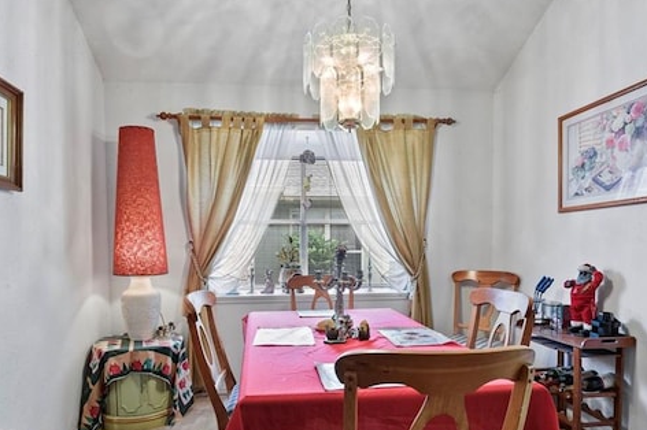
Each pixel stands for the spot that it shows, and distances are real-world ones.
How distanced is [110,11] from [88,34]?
26 cm

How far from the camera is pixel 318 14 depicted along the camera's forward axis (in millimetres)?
3174

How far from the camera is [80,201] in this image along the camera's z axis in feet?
9.51

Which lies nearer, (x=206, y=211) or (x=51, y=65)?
(x=51, y=65)

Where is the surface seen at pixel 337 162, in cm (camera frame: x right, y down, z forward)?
(11, -43, 368)

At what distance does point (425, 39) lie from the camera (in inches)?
135

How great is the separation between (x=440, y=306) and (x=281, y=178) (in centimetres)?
172

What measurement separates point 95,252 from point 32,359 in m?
1.19

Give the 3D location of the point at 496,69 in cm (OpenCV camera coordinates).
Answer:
(140, -118, 372)

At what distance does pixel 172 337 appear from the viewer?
2990mm

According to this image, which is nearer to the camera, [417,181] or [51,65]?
[51,65]

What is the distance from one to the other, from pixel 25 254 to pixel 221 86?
2005mm

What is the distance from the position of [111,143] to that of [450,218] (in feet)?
9.27

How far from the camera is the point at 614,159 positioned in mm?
2643

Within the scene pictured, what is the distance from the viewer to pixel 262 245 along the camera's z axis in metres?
3.75

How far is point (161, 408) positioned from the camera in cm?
281

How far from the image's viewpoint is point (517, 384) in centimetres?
114

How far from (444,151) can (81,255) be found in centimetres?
293

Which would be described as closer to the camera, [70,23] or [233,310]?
[70,23]

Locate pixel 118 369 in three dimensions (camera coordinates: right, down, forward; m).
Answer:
(-1.32, 1.00, 2.74)

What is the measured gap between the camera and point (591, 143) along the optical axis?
2809 millimetres
